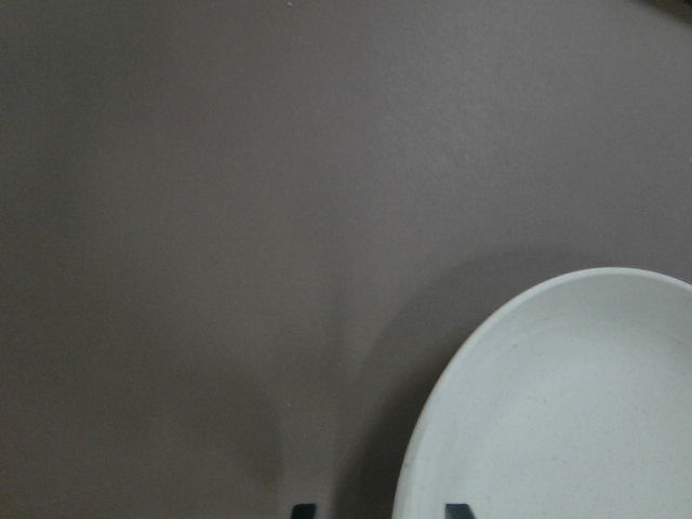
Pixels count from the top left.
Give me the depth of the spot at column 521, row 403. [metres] Approximately 0.196m
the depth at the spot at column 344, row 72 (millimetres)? Approximately 213mm
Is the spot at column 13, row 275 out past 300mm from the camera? Nope
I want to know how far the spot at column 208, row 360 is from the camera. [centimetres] Approximately 17.4cm
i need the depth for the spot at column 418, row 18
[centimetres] Approximately 22.8cm
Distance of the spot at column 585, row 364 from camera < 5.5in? Nope
